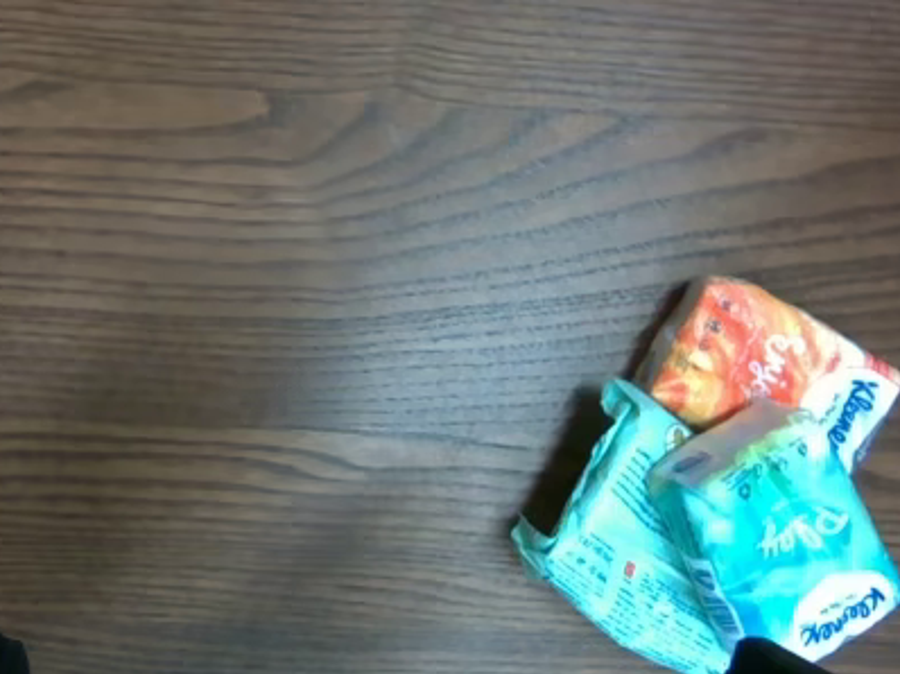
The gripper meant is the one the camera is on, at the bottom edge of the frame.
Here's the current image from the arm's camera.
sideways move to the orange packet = Right: 5 inches.
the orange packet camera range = 10 inches.
